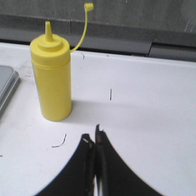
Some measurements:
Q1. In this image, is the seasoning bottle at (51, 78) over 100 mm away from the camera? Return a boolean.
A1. True

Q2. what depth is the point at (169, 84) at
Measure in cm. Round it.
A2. It's about 52 cm away.

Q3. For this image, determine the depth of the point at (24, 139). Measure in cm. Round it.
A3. 37 cm from the camera.

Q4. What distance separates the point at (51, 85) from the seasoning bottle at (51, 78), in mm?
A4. ~16 mm

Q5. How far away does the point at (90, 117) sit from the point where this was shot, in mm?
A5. Its depth is about 424 mm.

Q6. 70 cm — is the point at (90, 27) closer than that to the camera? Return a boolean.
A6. True

